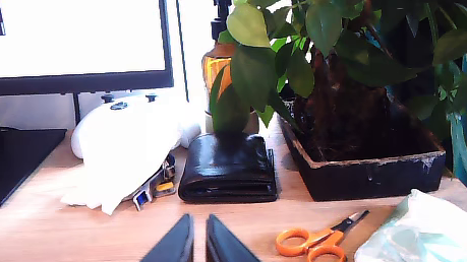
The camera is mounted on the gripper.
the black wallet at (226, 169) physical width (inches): 3.5
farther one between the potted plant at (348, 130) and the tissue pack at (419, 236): potted plant
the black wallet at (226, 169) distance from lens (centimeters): 45.1
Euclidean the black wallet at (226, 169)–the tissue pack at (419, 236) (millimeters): 183
